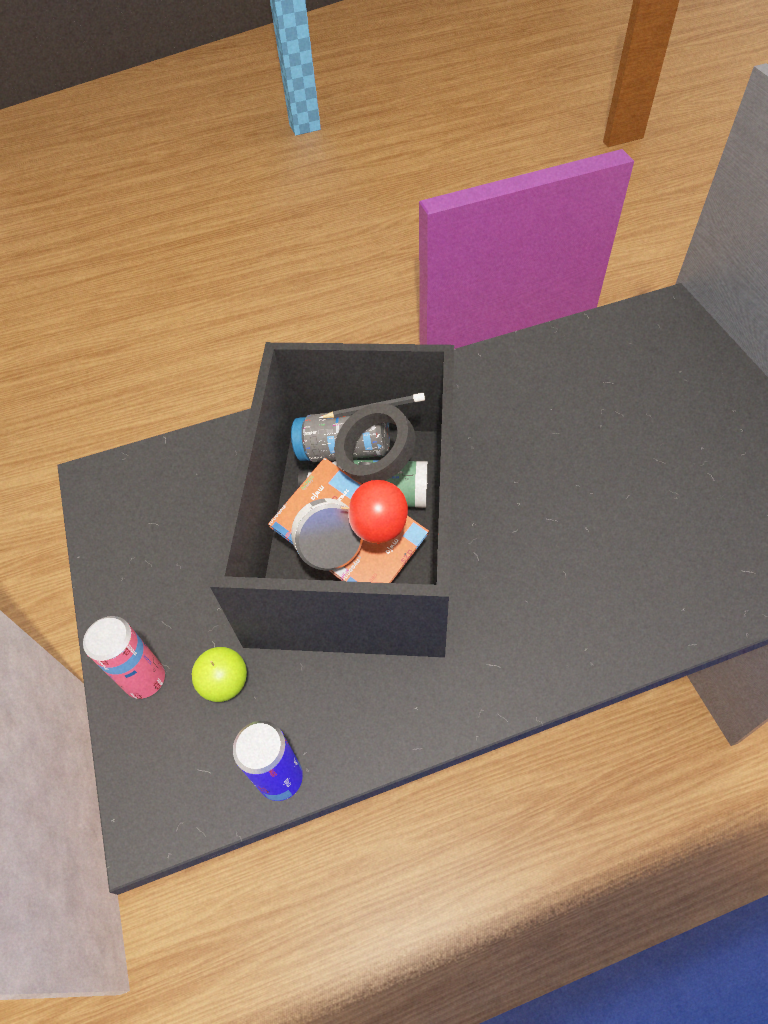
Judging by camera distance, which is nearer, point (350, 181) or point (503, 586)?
point (503, 586)

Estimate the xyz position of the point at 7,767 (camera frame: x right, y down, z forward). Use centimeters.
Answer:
(-63.0, 42.7, 118.9)

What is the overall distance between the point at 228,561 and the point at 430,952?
3.444 ft

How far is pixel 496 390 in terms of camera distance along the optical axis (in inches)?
44.98

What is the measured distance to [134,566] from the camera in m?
0.992

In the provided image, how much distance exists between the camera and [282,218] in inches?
108.62

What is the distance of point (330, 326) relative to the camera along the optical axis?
240.9 cm

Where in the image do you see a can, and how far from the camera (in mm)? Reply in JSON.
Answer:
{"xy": [268, 760], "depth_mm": 706}

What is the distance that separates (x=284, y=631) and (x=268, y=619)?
3.6 cm

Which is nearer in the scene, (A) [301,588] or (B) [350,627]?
(A) [301,588]

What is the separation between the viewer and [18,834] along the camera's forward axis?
45.42 inches

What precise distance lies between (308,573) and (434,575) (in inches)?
6.75

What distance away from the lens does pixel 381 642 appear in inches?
34.30

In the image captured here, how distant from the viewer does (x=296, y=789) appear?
2.647 feet

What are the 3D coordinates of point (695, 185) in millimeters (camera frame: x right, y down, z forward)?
(1206, -1264, 2753)

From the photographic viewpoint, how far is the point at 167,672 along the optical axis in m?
0.904

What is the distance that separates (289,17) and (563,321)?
7.424 feet

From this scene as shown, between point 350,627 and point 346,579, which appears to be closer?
point 350,627
